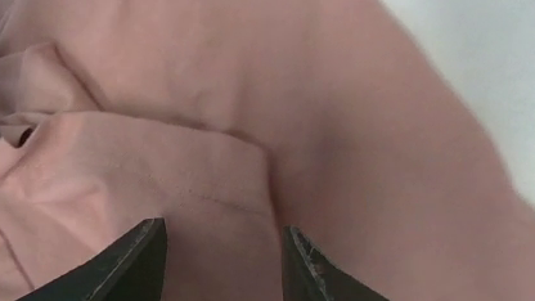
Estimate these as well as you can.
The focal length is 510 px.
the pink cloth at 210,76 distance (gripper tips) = 6.9cm
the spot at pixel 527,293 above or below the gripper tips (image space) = below
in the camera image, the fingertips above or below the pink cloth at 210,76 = below
